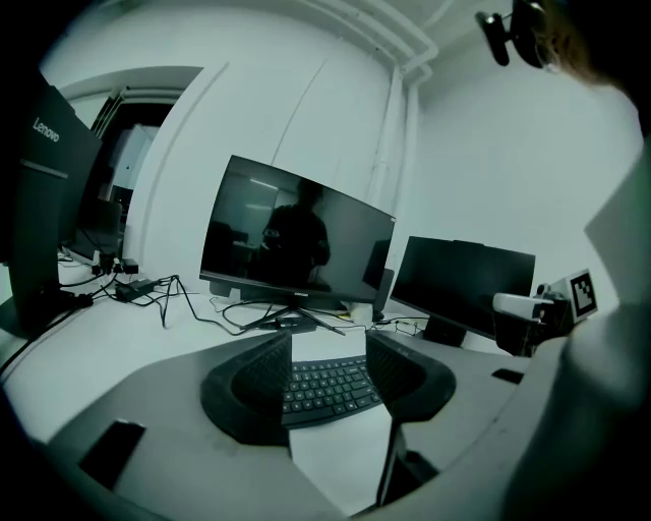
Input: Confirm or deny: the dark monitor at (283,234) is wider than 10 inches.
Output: Yep.
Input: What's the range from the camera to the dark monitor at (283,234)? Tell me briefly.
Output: The dark monitor at (283,234) appears at a camera distance of 17.0 inches.
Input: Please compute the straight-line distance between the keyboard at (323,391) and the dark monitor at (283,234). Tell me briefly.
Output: The 3D distance between the keyboard at (323,391) and the dark monitor at (283,234) comes to 15.4 inches.
